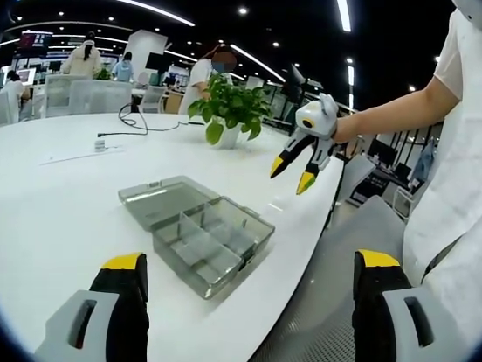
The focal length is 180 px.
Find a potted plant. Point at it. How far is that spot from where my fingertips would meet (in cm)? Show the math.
Where the fingertips would meet: pixel (254, 260), depth ≈ 11.6 cm
Potted plant: pixel (233, 111), depth ≈ 71.0 cm
Forward = object depth - fingertip depth = 71.0 - 11.6 = 59.4 cm
Right of the fingertips ≈ -6.5 cm
Down from the fingertips ≈ -30.9 cm
Total distance = √(forward² + right² + down²) = √(59.4² + (-6.5)² + (-30.9)²) = 67.3 cm
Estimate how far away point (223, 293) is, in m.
0.204
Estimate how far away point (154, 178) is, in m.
0.405
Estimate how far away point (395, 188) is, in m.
2.203
